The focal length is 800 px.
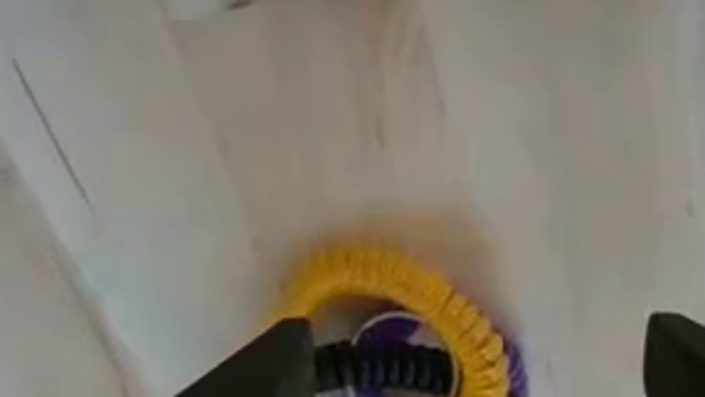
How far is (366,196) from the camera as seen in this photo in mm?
165

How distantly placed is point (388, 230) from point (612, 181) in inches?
1.85

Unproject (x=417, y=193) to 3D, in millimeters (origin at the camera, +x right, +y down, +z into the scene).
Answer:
(14, -1, 164)

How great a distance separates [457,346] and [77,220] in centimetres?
8.6

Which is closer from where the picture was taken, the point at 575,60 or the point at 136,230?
the point at 575,60

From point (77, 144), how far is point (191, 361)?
0.060 meters

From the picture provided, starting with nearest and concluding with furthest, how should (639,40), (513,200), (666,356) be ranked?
1. (666,356)
2. (639,40)
3. (513,200)

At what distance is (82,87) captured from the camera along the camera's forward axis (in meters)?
0.161

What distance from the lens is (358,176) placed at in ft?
0.537

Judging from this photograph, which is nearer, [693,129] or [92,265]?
[693,129]

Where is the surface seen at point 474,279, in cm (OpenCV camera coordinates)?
(2.7, 1.8, 17.3)

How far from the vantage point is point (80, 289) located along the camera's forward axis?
18.8 centimetres

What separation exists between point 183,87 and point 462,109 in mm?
54

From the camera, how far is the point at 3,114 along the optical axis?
16.7cm

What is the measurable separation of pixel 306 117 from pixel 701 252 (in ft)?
0.282

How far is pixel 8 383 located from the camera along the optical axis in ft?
0.680

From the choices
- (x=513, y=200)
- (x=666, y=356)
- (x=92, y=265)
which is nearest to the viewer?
(x=666, y=356)

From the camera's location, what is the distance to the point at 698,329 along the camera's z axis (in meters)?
0.096

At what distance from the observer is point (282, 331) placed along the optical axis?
0.332 feet

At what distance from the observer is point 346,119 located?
0.516 feet

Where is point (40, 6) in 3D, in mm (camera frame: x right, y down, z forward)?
(-57, -35, 153)

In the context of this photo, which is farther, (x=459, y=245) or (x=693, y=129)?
(x=459, y=245)
